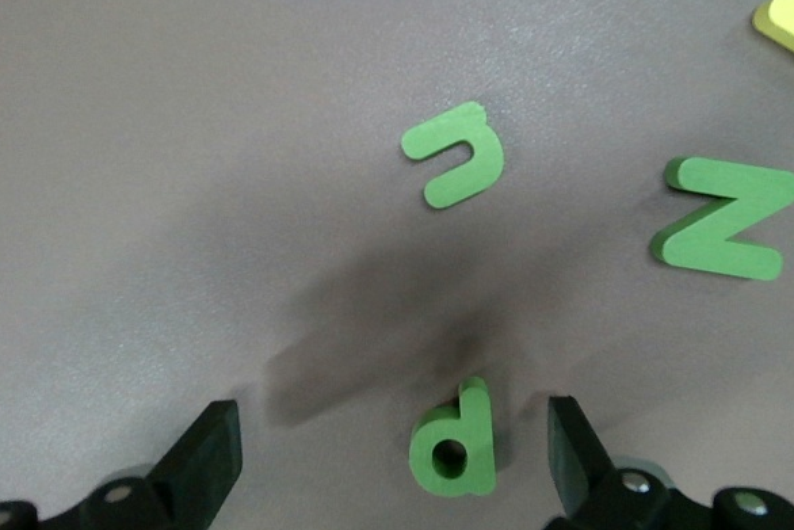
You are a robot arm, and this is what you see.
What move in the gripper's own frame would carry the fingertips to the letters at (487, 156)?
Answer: 2.6 cm to the right, 7.8 cm up and 1.7 cm back
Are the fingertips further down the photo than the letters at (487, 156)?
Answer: yes
